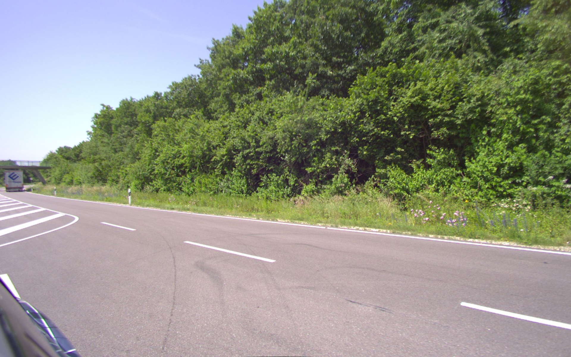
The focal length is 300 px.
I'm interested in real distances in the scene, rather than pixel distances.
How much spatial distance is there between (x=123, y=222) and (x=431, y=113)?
41.9 ft

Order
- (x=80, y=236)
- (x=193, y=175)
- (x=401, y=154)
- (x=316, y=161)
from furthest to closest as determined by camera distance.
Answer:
(x=193, y=175), (x=316, y=161), (x=401, y=154), (x=80, y=236)

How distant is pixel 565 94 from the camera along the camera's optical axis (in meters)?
10.4

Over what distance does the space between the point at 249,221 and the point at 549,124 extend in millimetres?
10381

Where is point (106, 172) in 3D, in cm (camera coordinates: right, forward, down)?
(-2457, 4166, -63)

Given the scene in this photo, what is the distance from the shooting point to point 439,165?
11.8m

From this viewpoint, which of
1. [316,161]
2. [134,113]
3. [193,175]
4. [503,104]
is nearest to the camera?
[503,104]

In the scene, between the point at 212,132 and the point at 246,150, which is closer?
the point at 246,150

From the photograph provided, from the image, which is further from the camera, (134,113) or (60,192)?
(134,113)

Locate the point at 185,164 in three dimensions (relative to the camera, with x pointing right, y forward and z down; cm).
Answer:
(-780, 2410, -106)

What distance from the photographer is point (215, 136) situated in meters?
23.3

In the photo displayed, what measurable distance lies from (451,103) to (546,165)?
3.76 metres

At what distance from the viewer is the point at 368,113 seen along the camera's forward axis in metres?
13.5

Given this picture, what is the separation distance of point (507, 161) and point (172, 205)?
16684 mm

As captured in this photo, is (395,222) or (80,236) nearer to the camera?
(80,236)

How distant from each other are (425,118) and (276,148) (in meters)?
8.35

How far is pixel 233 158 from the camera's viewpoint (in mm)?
21319

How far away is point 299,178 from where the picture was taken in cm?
1787

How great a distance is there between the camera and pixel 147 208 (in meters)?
17.9

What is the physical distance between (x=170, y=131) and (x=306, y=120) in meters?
15.3

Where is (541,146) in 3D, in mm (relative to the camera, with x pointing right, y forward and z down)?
(8547, 9758, -984)

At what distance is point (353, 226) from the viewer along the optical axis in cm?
977

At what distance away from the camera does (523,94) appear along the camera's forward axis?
370 inches
